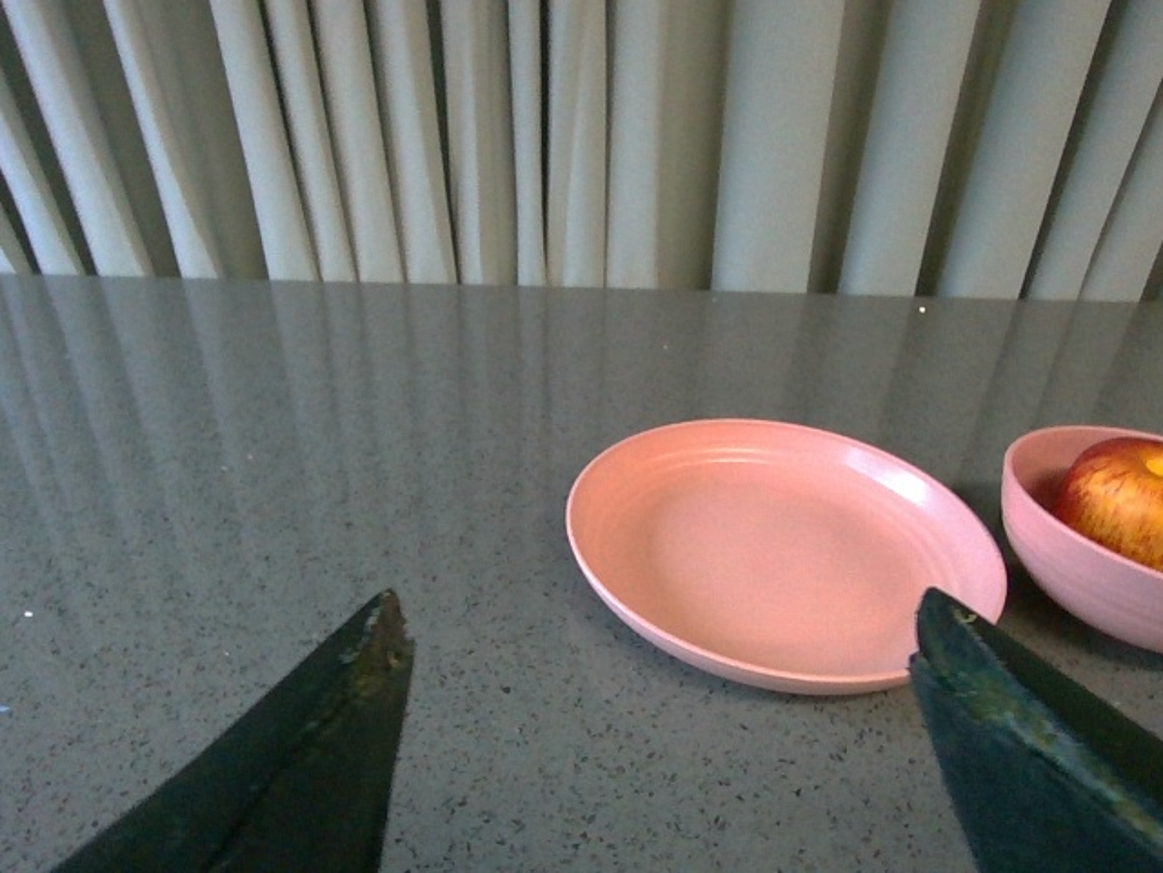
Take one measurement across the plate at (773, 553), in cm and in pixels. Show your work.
Actual size: about 18.6 cm
Opposite edges: (566, 506), (1002, 607)
Apparent size = sqrt((1002 - 566)^2 + (607 - 506)^2) = 448 px
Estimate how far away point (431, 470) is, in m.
0.420
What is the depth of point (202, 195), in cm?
70.5
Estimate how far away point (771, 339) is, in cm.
61.5
